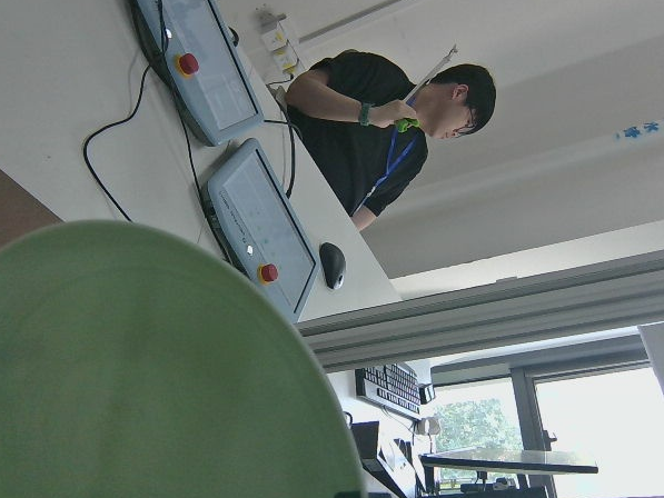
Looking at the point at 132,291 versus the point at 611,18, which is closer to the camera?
the point at 132,291

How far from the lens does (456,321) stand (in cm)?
45.3

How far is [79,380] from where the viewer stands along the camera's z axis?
19.7cm

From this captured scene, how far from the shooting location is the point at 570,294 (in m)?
0.418

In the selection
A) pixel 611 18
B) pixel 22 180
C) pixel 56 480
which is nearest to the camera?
pixel 56 480

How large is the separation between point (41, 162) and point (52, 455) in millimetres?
444

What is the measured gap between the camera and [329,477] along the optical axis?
0.649 ft

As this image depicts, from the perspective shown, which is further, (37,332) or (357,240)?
(357,240)

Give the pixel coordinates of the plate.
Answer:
[138, 377]

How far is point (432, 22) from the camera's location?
2.255 m

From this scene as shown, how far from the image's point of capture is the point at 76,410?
0.639ft

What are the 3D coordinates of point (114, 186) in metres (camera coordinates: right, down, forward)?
(-0.269, -0.078, 0.634)

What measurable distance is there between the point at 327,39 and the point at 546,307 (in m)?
2.162

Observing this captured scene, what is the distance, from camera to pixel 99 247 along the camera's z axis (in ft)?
0.653

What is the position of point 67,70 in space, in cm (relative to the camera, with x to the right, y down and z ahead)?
(-31.4, -21.2, 60.8)

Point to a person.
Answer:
(393, 121)

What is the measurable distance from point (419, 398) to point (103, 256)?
57.38 inches

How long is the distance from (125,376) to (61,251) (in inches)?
2.11

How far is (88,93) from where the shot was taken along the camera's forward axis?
0.631 meters
